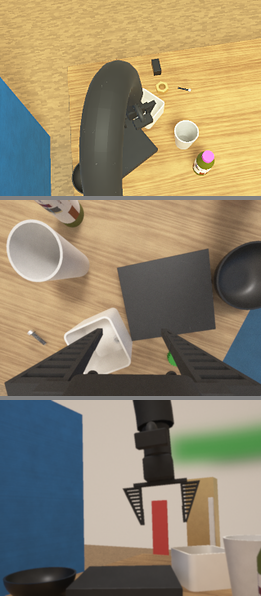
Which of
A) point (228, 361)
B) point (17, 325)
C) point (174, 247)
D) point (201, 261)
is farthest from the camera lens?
point (228, 361)

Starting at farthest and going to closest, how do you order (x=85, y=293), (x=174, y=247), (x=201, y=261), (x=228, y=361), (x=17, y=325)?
1. (x=228, y=361)
2. (x=17, y=325)
3. (x=85, y=293)
4. (x=174, y=247)
5. (x=201, y=261)

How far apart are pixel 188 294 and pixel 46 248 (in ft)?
0.80

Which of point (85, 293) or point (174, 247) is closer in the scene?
point (174, 247)

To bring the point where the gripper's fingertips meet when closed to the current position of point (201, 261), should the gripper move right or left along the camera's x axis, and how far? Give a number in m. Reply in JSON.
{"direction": "right", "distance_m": 0.115}

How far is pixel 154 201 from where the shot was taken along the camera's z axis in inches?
7.60

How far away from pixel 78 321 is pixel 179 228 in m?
0.28

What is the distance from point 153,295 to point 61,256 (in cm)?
14.3

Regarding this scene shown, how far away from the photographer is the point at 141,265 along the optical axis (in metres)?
0.18

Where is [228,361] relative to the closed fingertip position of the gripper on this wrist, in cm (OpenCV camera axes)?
(42.2, 23.8, 34.7)

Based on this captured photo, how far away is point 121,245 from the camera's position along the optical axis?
20.8 centimetres

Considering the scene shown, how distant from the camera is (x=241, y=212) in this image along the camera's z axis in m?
0.19

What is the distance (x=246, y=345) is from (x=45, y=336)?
0.68m

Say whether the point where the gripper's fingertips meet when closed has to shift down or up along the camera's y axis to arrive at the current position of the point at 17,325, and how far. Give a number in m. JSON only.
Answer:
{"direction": "down", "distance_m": 0.026}

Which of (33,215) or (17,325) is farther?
(17,325)

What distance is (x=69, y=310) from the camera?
23.4cm

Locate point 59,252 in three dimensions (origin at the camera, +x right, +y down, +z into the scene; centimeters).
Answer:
(-12.7, -8.0, 19.1)

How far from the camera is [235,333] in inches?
8.58

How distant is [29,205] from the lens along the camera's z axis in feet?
0.68

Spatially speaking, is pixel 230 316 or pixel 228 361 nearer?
pixel 230 316

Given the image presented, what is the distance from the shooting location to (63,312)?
23.6cm

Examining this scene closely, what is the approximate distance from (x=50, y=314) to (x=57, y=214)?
0.632ft

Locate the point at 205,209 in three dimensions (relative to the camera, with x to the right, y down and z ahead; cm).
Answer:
(13.3, -15.6, 18.9)

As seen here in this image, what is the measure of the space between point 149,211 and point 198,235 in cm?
10.1

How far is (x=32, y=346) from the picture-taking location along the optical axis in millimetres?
254

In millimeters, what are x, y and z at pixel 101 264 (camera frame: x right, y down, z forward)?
(-57, -68, 215)

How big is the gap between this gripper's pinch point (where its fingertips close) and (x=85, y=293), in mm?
152
